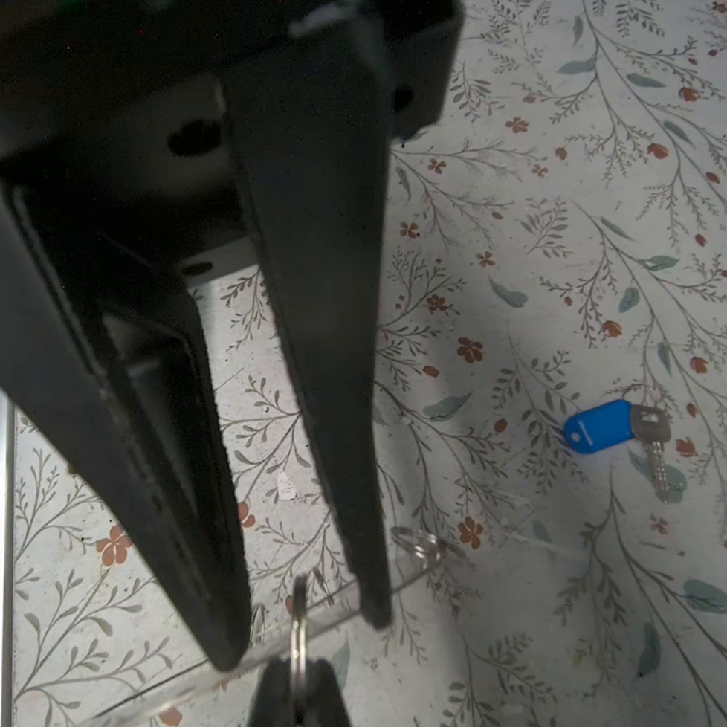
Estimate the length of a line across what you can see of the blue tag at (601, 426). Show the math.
Real size: about 4.2 cm
Edges: (563, 440), (629, 417)
Size in the image = sqrt((629 - 563)^2 + (440 - 417)^2) = 70 px
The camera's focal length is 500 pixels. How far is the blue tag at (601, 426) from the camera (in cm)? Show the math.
Depth = focal length * real size / size in the image = 500 * 4.2 / 70 = 30.0 cm
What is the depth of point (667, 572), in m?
0.258
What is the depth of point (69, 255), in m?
0.075
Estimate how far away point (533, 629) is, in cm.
24.7
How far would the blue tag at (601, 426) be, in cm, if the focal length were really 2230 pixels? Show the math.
Depth = focal length * real size / size in the image = 2230 * 4.2 / 70 = 133.8 cm
